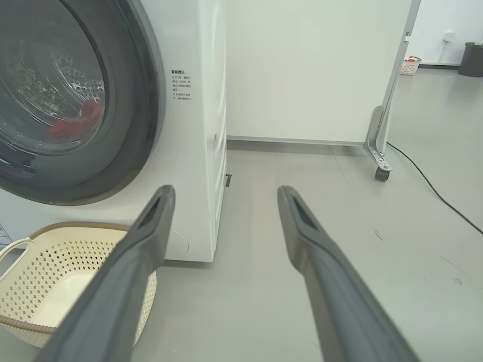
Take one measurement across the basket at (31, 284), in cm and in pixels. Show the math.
True size ≈ 23.0 cm
Endpoints: (2, 325), (77, 222)
Apparent size = √((77 - 2)² + (325 - 222)²) = 127 px
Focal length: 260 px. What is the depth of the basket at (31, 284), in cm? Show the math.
Distance from the camera = focal length · true size / apparent size = 260 · 23.0 / 127 = 47.1 cm
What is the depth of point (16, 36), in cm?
42.8
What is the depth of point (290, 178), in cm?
99.6
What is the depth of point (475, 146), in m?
1.190
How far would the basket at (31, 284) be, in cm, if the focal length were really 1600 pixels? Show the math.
Distance from the camera = focal length · true size / apparent size = 1600 · 23.0 / 127 = 289.8 cm
